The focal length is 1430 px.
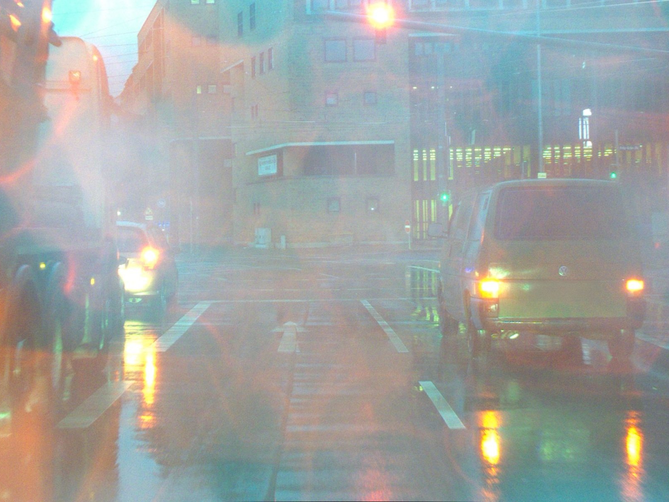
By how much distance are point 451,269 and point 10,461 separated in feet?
23.2

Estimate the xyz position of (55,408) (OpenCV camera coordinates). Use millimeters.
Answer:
(-1605, 901, 8255)

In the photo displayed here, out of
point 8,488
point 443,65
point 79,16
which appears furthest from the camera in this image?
point 443,65

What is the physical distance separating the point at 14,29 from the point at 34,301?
5.79 ft

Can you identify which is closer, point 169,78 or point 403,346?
point 169,78

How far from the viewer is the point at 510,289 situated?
573 inches

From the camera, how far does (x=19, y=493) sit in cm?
802

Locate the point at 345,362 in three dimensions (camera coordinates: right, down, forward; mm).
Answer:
(116, 1135, 14677)

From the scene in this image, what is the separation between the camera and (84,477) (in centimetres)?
826

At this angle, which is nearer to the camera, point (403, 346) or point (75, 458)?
point (75, 458)

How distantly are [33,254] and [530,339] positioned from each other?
6702 millimetres

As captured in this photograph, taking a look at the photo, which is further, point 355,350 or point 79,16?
point 355,350

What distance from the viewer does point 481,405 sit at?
47.3 feet

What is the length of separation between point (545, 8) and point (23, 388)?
2921cm

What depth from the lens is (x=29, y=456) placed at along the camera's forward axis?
8159mm

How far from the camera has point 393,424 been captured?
1455 centimetres

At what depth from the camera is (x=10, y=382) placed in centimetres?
816

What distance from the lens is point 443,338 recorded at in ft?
47.6

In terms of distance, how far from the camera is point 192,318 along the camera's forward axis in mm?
22572

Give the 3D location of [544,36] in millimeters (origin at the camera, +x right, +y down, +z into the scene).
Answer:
(5271, -5346, 35885)

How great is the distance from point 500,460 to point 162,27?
22.9 feet

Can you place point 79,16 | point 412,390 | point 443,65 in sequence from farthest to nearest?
point 443,65, point 412,390, point 79,16

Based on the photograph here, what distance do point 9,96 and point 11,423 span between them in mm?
2096
